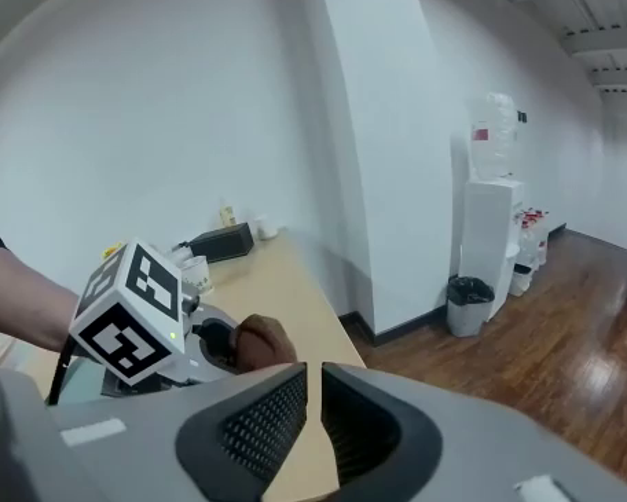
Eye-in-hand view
Operator: Figure out the depth difference between point <326, 157> and the closer point <215, 142>
In millimetres, please. Tell me briefly.
Robot: My estimate is 148 mm.
Operator: closer one? point <242, 131> / the point near <261, 343>
Tell me briefly.
Robot: The point near <261, 343> is nearer the lens.
Operator: How far apart are the point near <261, 343> and point <215, 142> in real space, point to point in millimetres? Tell me briefly.
Robot: Around 978 mm, point to point.
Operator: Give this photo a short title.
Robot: Gripper's view across an office table
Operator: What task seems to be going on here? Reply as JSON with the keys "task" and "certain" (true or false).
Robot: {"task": "a person operating a hand-held gripper device at a table", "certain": false}
Operator: Guess how far point <288, 116> is from the lens. In millimetres, please. Tell me briefly.
Robot: Close to 909 mm.
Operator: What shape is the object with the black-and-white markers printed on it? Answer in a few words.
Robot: Roughly a cube
